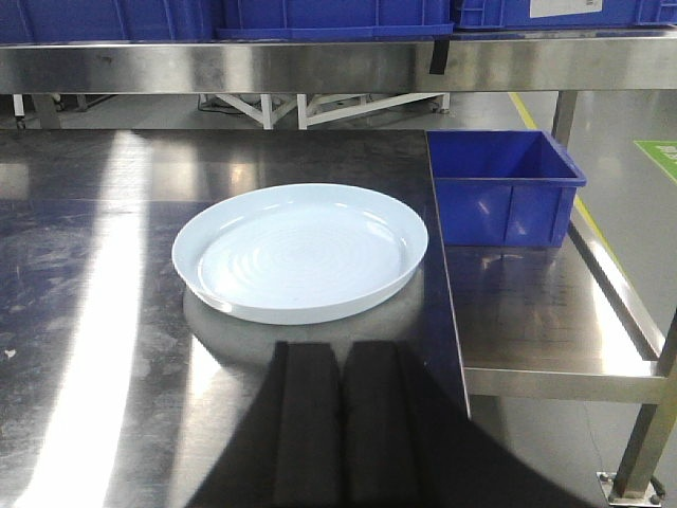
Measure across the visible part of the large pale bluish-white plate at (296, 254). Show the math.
True span: about 17.7 cm
Opposite edges: (172, 254), (423, 254)
Apparent span = 423 - 172 = 251 px
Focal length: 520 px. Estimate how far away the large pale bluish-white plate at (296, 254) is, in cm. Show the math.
Depth = focal length * true span / apparent span = 520 * 17.7 / 251 = 36.7 cm
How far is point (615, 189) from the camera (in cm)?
211.3
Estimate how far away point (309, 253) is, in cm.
40.1
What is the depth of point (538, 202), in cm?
107.5
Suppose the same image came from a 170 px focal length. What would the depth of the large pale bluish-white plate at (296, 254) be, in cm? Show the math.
Depth = focal length * true span / apparent span = 170 * 17.7 / 251 = 12.0 cm
